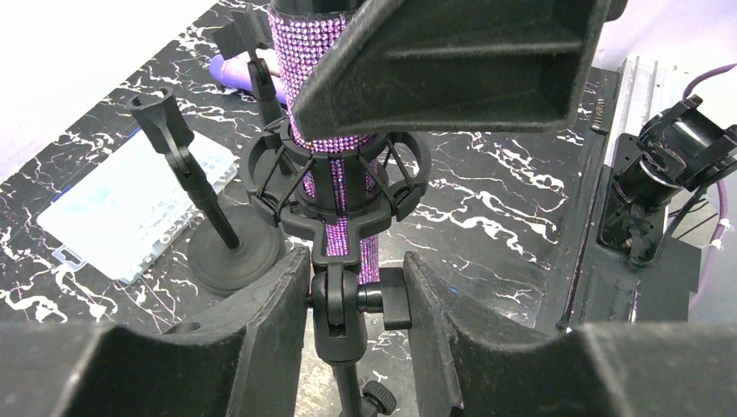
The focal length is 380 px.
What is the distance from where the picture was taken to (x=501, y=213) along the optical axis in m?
0.49

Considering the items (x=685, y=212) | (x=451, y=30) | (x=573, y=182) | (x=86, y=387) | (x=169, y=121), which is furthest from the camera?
(x=573, y=182)

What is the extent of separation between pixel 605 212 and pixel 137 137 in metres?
0.62

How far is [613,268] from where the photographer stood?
44.9cm

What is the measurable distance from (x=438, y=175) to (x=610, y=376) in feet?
1.63

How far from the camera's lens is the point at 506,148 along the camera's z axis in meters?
0.54

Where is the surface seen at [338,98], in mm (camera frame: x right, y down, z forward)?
(-7, -32, 106)

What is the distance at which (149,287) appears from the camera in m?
0.44

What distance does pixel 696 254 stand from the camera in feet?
1.49

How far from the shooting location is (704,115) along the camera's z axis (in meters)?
0.37

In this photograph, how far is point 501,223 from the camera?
1.575ft

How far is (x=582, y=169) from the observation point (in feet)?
1.72

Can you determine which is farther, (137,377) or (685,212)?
(685,212)

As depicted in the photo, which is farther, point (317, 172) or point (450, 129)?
point (317, 172)

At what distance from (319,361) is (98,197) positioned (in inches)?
13.57

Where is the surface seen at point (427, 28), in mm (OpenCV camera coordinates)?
(17, -47, 96)

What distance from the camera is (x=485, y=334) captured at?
6.7 cm

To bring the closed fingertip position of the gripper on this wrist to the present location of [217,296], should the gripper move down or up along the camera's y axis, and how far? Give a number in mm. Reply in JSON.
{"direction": "down", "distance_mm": 80}

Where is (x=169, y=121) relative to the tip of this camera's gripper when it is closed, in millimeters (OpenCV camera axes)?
(-151, -90, 148)

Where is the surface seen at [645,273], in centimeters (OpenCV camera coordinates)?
(33.9, 7.3, 44.4)

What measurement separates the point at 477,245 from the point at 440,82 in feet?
1.27

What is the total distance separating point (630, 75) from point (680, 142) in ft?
0.99

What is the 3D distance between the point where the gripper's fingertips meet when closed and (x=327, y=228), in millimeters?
21

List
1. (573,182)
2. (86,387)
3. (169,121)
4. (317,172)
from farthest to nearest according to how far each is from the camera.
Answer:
(573,182)
(169,121)
(317,172)
(86,387)

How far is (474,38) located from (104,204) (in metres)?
0.51

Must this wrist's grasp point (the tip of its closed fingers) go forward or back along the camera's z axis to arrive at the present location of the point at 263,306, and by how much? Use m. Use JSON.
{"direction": "back", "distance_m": 0.062}

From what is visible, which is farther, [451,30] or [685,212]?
[685,212]
